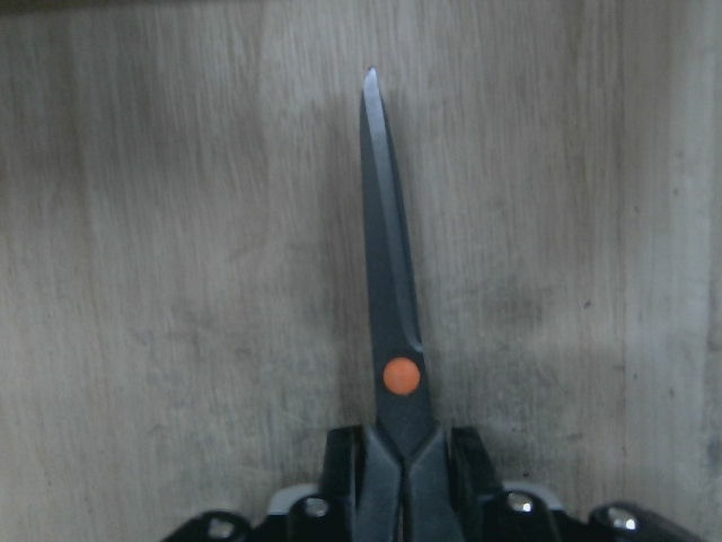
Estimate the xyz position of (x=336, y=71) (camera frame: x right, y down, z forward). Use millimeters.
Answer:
(-7, -55, 144)

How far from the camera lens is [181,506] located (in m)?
0.16

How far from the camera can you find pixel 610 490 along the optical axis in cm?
16.4

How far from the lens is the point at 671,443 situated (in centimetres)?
16.0

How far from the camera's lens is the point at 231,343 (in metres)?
0.15

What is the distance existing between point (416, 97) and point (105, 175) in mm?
90

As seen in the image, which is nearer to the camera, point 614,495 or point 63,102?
point 63,102

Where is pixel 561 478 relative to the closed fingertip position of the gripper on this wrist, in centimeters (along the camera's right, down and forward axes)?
(5.0, 0.6, 0.3)

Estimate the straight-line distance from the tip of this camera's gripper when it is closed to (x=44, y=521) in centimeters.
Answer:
11.4

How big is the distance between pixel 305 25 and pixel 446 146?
5.0cm

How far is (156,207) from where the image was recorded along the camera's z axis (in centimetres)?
14.8

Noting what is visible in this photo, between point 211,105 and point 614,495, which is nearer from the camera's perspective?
point 211,105

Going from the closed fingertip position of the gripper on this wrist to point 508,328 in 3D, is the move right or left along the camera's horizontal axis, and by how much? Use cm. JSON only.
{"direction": "right", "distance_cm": 3.1}

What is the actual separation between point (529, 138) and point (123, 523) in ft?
0.55

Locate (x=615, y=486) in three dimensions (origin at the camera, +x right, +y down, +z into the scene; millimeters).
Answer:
(79, 67, 164)

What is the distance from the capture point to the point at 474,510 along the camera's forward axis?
12.1 centimetres

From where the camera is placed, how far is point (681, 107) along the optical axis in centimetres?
14.6

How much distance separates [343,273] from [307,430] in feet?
0.16

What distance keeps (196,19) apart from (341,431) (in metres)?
0.12

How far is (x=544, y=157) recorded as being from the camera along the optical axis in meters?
0.15

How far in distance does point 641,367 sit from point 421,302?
2.70 inches

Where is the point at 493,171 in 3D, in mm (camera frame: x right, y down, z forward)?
(37, -29, 149)

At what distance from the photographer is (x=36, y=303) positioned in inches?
6.00

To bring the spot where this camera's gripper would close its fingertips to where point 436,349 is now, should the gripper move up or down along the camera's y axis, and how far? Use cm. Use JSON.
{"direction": "up", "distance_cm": 3.5}
